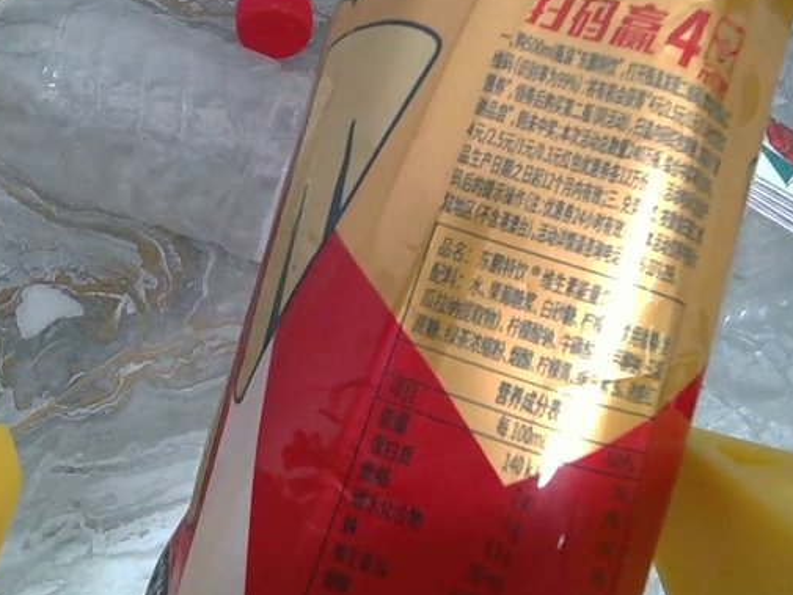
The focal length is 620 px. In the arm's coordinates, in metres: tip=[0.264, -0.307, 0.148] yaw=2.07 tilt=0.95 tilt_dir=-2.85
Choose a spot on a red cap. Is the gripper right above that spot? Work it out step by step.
Red cap: at (275, 16)
Where the gripper would land: (322, 460)
Offset right in the picture ≈ 0.004 m
Offset up in the picture ≈ 0.175 m
Picture right, in the arm's axes = (cos(yaw), sin(yaw)) = (cos(2.07), sin(2.07)) = (-0.479, 0.878)
Picture up, in the arm's axes = (-sin(yaw), cos(yaw)) = (-0.878, -0.479)
Move = offset right * picture right + offset up * picture up = 0.004 * (-0.479, 0.878) + 0.175 * (-0.878, -0.479) = (-0.156, -0.080) m
Target = tip + move = (0.264, -0.307) + (-0.156, -0.080) = (0.108, -0.387) m
Distance to move = sqrt((-0.156)^2 + (-0.080)^2) = 0.175 m
Lined up (within 0.02 m)? 0.175 >= 0.02, so no
